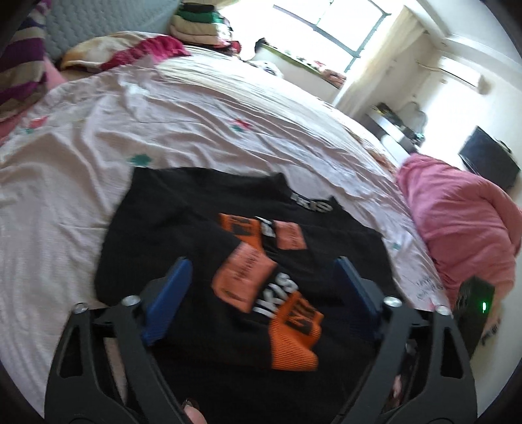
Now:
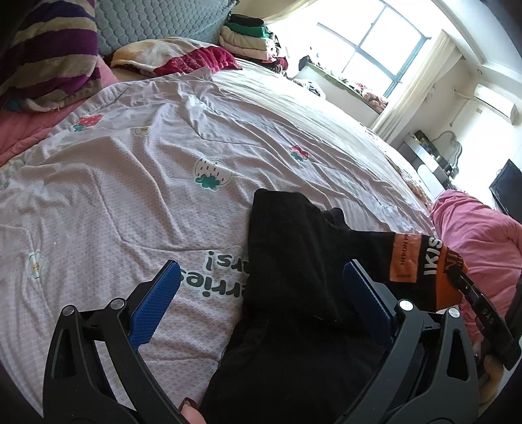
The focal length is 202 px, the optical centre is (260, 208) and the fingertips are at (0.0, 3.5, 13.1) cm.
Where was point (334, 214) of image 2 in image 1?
[275, 178]
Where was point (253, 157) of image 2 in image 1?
[187, 133]
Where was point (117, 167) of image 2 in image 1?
[57, 158]
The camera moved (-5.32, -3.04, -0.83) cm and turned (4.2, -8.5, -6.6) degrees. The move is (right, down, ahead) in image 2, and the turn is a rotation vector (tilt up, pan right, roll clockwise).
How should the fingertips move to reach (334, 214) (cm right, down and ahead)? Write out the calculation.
Match in image 1: (275, 178)
Lens distortion: too large to triangulate
Depth ≈ 34.0 cm
Right of the camera ≈ 13.0 cm
Down from the camera ≈ 1.1 cm
From the fingertips = (right, down, depth) - fingertips = (13.0, 1.1, 34.0) - (0.0, 3.5, 13.1) = (13.0, -2.4, 20.9) cm
Between the fingers? no
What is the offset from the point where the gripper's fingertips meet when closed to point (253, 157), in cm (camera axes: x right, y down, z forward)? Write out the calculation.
Match in image 1: (187, 133)
Lens distortion: too large to triangulate
Depth ≈ 36.0 cm
Right of the camera ≈ -1.4 cm
Down from the camera ≈ -9.2 cm
From the fingertips = (right, down, depth) - fingertips = (-1.4, -9.2, 36.0) - (0.0, 3.5, 13.1) = (-1.4, -12.7, 22.9) cm
Between the fingers? no
